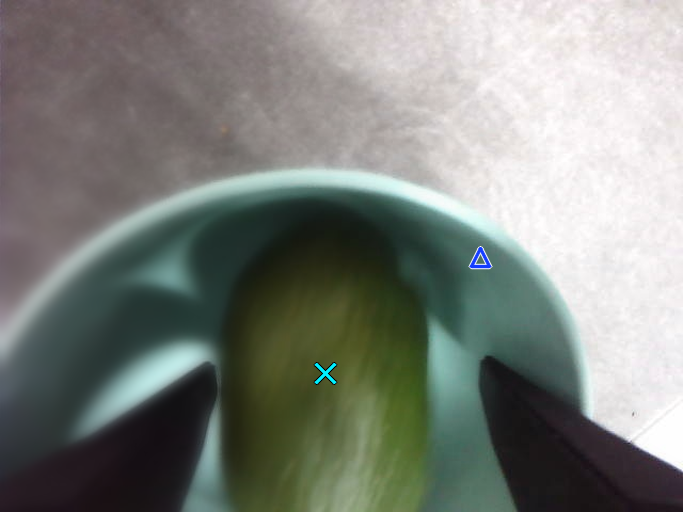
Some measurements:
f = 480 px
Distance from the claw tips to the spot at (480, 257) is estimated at 0.044 m.
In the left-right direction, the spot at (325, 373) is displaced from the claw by 0.006 m to the left.
